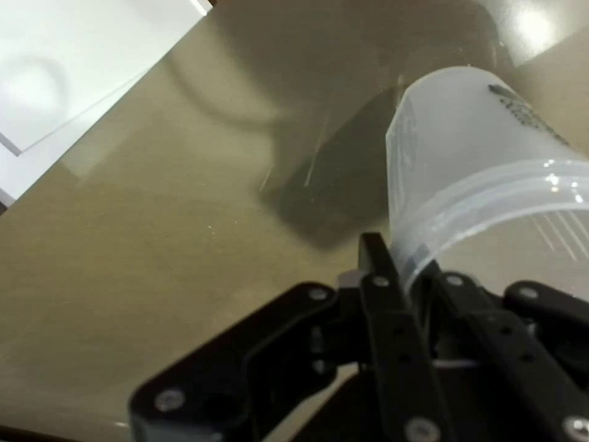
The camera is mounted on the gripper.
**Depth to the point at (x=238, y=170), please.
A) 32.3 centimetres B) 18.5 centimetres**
A

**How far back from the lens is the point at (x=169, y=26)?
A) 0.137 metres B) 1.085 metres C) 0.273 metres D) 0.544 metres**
C

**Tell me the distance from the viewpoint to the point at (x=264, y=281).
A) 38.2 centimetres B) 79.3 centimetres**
A

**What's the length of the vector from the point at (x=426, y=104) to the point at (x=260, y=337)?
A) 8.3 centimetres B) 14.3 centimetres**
B

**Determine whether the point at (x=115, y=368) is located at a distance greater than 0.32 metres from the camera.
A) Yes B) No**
A

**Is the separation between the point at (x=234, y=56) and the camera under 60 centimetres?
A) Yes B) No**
A

